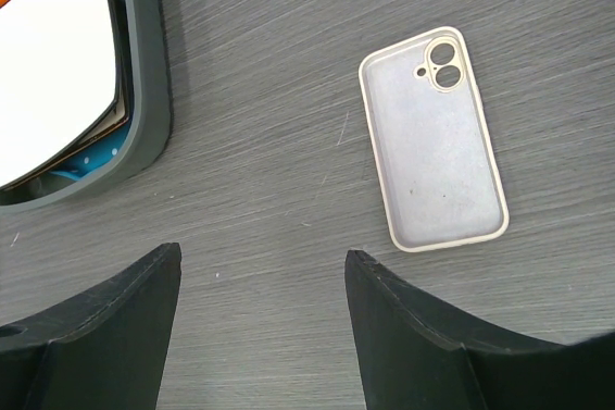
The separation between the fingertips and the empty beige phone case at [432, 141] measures 0.202 m.
